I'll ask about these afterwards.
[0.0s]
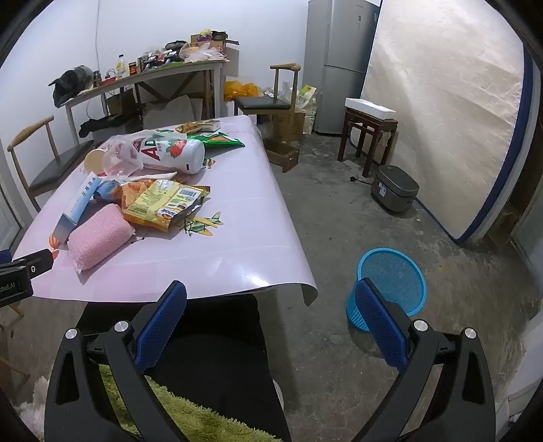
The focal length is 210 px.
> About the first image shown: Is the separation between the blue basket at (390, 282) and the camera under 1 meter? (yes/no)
yes
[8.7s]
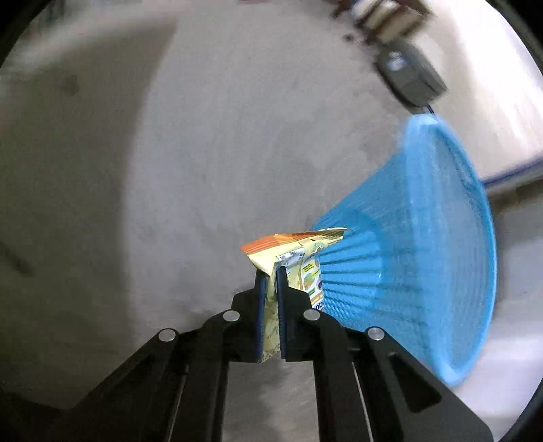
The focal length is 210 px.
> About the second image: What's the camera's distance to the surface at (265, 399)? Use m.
approx. 0.211 meters
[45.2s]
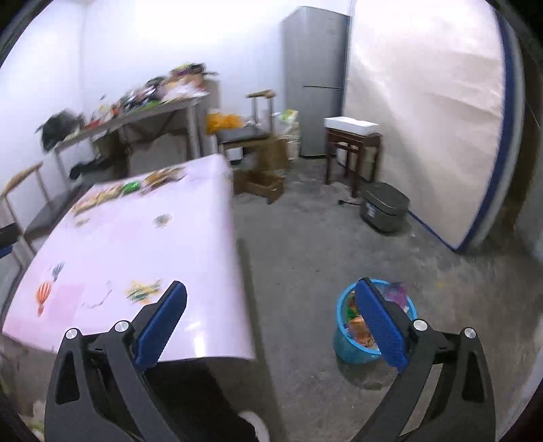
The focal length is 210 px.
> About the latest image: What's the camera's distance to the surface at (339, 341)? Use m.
approx. 0.536 meters
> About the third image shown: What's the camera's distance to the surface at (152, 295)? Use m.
approx. 0.251 meters
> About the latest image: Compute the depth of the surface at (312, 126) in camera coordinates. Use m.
approx. 1.875 meters
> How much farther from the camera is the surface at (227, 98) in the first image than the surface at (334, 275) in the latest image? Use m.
0.897 meters
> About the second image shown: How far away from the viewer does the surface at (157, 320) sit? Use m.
approx. 0.180 meters
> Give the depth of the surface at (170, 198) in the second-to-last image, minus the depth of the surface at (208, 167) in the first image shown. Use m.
-0.211 meters
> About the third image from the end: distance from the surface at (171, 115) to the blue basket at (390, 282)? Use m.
approx. 1.847 meters
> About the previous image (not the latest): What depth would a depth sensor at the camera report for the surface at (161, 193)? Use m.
approx. 0.188 meters
